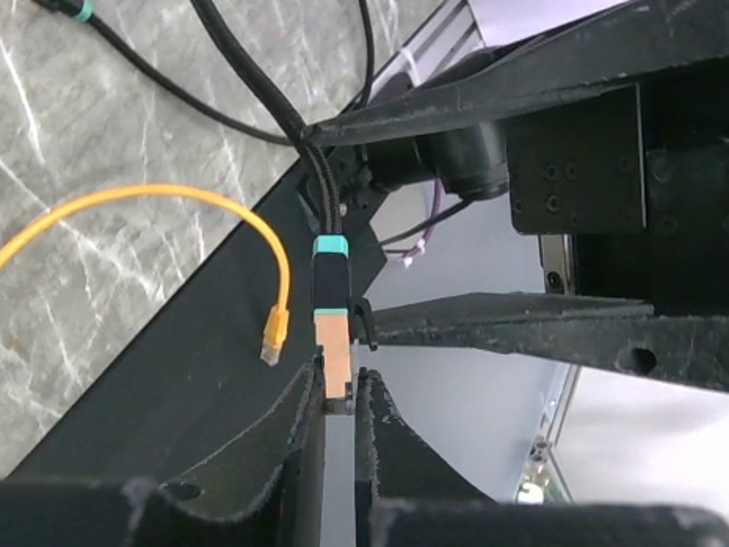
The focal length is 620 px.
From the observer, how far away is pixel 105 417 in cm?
34.0

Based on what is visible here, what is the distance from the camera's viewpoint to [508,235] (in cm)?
76.9

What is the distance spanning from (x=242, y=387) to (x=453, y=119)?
306mm

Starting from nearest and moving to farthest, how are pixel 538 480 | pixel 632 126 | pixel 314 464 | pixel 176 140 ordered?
1. pixel 314 464
2. pixel 632 126
3. pixel 176 140
4. pixel 538 480

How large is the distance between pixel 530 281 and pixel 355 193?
0.38 m

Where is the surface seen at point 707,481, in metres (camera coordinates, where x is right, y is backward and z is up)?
(0.446, -0.773, -0.271)

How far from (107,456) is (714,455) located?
752 millimetres

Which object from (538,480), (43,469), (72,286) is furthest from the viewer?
(538,480)

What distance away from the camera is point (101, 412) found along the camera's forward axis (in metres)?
0.34

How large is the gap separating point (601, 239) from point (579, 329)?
0.154 ft

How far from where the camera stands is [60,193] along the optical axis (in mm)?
334

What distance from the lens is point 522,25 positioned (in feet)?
2.36

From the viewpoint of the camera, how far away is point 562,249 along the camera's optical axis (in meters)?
0.20

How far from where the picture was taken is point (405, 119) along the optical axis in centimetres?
15.1

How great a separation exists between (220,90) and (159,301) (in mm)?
154

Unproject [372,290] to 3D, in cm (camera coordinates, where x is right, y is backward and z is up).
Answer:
(0.7, -54.2, -1.6)

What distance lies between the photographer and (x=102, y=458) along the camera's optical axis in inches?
13.19

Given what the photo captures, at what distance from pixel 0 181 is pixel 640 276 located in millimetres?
299

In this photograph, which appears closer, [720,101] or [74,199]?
[720,101]

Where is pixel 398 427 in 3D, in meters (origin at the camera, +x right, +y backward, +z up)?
(0.006, -0.101, -0.026)

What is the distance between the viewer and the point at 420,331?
0.523 ft

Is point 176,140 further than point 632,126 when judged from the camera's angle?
Yes

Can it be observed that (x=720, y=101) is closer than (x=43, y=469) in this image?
Yes
